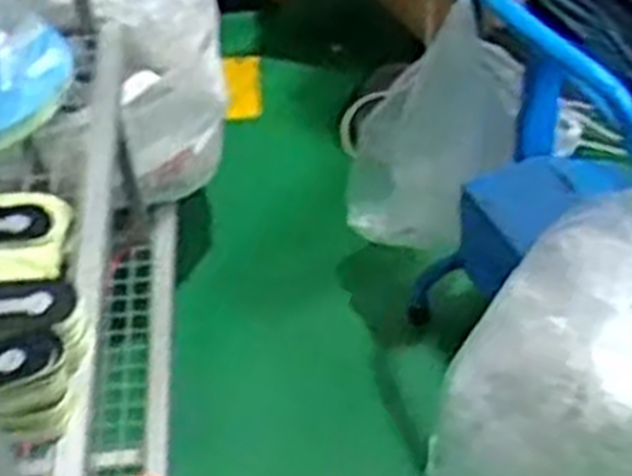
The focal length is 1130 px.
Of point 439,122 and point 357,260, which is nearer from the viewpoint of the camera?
point 439,122

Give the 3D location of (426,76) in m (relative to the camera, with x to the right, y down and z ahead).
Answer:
(0.146, -0.214, 1.491)

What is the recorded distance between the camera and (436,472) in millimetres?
1353

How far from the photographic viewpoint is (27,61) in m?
1.135

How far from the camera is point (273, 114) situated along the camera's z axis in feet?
6.695

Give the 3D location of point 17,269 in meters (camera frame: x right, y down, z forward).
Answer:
(-0.262, 0.027, 1.015)

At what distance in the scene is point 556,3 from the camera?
119.3cm

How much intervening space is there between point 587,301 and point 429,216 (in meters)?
0.442

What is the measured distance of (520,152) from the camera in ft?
5.048

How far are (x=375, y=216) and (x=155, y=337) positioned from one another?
1.150ft

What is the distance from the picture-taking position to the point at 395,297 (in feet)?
5.362

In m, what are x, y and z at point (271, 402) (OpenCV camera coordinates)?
(-0.064, 0.241, 1.669)

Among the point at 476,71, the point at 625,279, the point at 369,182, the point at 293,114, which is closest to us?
the point at 625,279

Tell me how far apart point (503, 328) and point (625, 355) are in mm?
128

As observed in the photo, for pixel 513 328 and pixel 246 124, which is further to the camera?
pixel 246 124

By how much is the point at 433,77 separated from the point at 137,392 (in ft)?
1.826

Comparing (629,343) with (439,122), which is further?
(439,122)

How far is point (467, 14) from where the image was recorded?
1.428m

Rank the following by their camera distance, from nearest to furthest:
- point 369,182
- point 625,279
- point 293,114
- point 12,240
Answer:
1. point 12,240
2. point 625,279
3. point 369,182
4. point 293,114

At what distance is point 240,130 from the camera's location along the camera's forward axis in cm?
208.2

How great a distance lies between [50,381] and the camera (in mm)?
914

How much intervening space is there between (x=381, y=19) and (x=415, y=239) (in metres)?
0.671

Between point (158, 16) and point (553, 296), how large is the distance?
0.602 meters
